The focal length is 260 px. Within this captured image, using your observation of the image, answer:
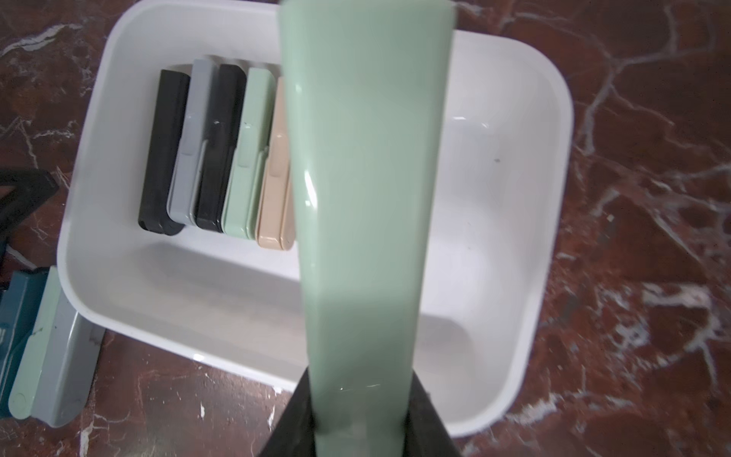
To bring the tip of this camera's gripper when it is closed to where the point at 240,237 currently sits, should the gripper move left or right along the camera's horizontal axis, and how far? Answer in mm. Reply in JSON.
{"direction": "left", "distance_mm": 106}

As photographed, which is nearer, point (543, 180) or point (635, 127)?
point (543, 180)

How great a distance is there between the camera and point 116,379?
0.275 m

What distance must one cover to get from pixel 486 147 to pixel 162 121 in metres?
0.297

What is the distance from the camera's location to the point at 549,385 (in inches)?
8.87

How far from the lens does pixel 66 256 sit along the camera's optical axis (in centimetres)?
21.3

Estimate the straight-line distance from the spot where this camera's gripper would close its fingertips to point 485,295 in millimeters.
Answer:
171

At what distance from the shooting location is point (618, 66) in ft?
0.756

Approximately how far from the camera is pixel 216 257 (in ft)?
0.863

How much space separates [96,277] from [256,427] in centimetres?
19.6

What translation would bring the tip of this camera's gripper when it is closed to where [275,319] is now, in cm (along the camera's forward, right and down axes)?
(14.9, -7.8, 2.9)

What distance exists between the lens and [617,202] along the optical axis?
22.6 centimetres

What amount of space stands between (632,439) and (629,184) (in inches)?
7.95

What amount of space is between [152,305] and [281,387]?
5.47 inches

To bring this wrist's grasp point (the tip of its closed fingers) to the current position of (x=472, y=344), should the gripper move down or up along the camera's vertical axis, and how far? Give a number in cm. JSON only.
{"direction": "down", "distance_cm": 3.8}

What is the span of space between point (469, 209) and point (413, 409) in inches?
7.64

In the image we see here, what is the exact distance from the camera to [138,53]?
0.727 feet

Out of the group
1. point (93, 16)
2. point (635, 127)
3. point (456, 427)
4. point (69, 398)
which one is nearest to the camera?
point (456, 427)

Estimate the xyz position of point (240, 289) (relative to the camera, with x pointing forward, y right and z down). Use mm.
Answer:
(257, -117, 56)

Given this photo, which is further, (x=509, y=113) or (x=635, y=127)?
(x=635, y=127)

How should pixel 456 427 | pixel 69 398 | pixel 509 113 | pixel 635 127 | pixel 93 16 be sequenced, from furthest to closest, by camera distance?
pixel 93 16 → pixel 69 398 → pixel 635 127 → pixel 509 113 → pixel 456 427

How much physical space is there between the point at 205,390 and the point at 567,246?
1.216 ft

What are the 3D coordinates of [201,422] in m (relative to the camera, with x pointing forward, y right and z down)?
(0.260, -0.158, 0.182)

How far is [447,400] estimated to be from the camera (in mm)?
180

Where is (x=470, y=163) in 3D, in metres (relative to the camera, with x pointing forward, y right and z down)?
(0.234, 0.104, -0.057)

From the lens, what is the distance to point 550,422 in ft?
0.735
